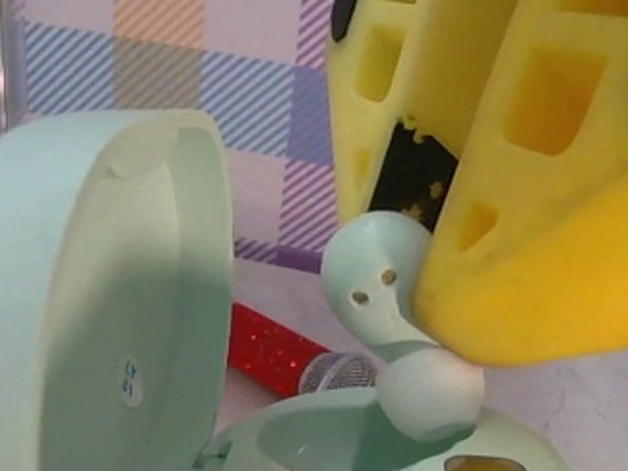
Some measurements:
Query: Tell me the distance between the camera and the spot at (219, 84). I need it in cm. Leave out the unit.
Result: 72.4
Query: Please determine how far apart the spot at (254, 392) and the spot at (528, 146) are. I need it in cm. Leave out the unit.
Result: 43.4
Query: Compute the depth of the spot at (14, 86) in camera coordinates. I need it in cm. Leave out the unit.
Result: 76.8
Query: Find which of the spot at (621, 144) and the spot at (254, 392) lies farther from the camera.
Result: spot at (254, 392)
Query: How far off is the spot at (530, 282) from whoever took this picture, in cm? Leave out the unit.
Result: 7.2
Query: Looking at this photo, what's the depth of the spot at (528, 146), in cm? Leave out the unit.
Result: 7.4
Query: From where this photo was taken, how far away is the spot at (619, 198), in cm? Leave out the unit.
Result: 6.2
